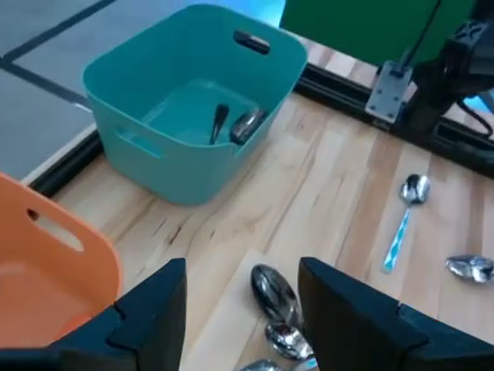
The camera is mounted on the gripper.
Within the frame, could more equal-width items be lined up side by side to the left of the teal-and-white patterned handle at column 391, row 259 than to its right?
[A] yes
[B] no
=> [A]
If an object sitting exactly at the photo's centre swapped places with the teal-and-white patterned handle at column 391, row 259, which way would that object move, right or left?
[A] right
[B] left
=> [A]
